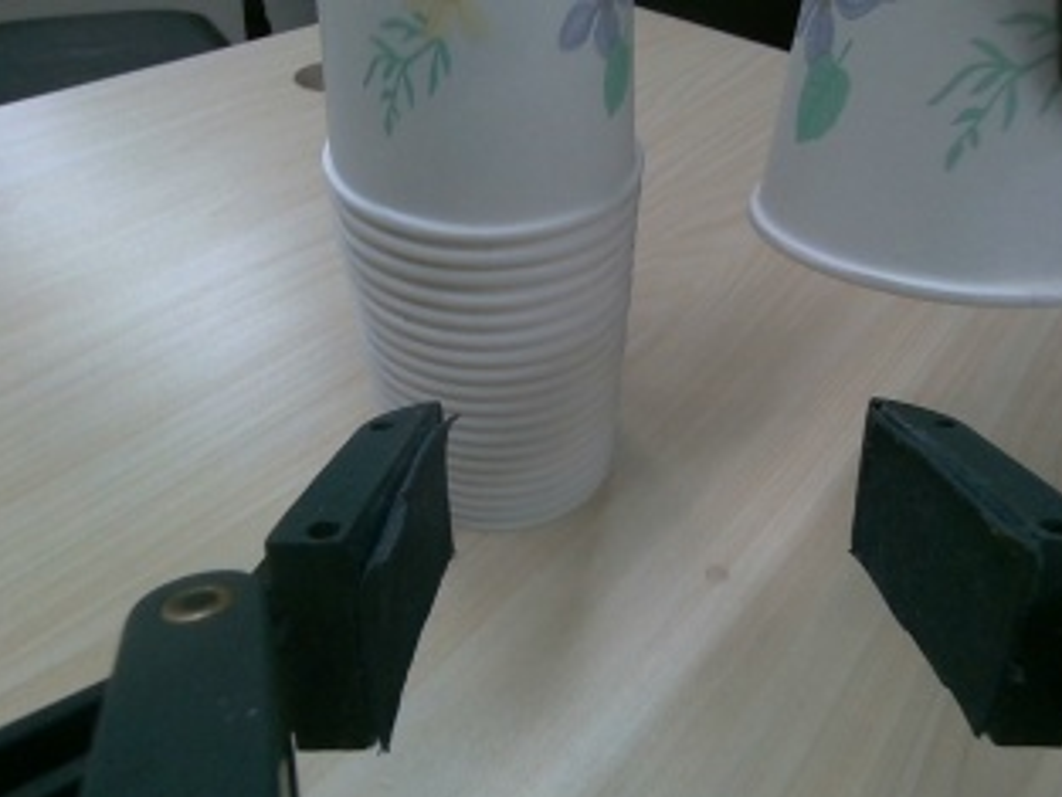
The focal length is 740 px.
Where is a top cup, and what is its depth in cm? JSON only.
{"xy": [480, 89], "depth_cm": 12.9}
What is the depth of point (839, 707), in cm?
18.4
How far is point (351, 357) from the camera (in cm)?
26.6
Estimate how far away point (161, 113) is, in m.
0.396
